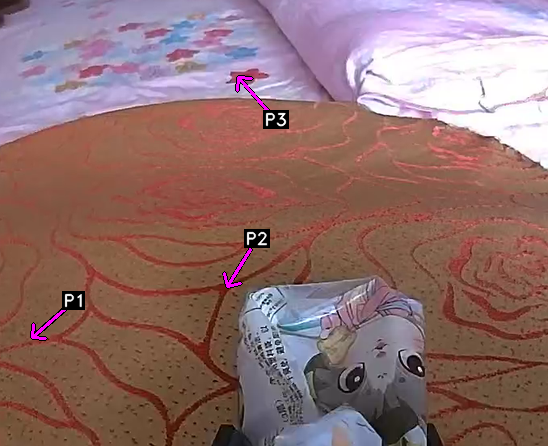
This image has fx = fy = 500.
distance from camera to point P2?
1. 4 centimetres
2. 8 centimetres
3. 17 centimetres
3
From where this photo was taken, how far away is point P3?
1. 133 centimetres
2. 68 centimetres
2
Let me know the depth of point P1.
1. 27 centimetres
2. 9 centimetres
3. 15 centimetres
3
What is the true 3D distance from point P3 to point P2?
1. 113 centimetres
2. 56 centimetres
2
